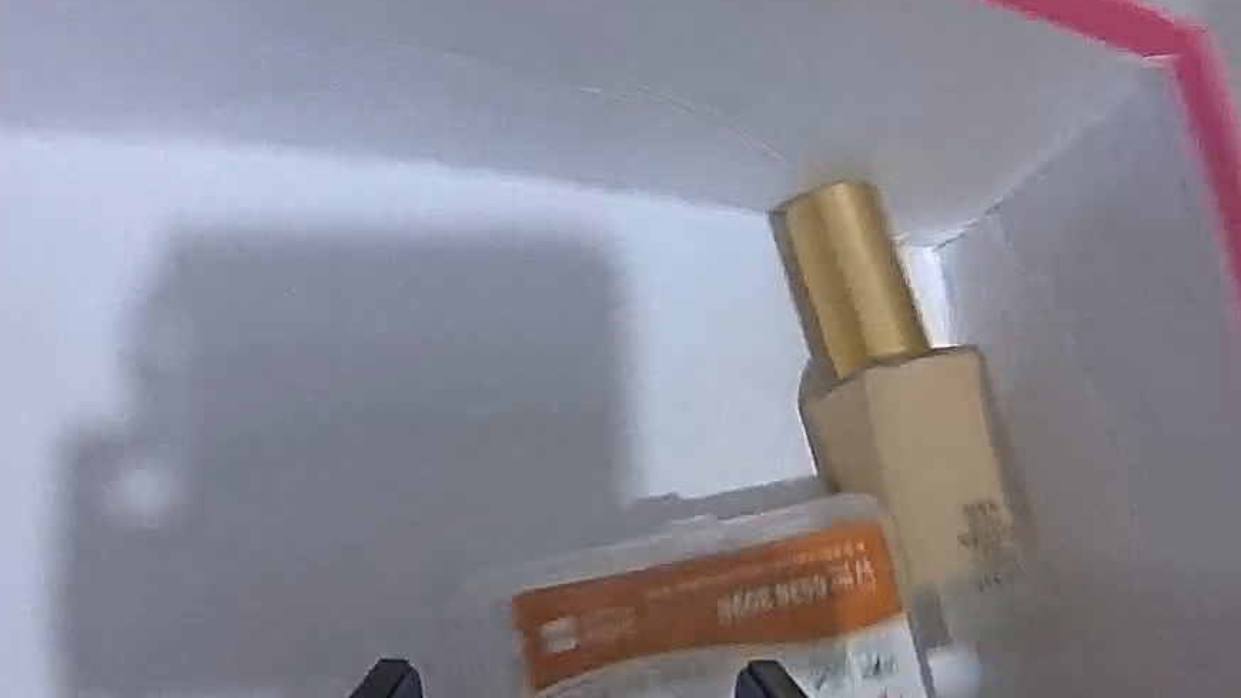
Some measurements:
I'd like to know the width of the orange label.
0.7 inches
Range to the orange label?
8.0 inches
